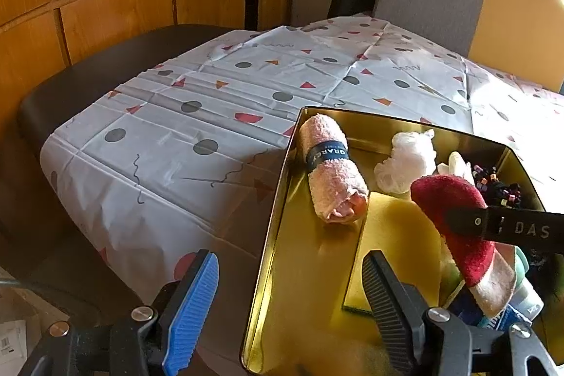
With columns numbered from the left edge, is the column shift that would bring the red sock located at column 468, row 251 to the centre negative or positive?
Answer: negative
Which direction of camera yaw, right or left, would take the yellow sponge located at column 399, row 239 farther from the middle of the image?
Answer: left
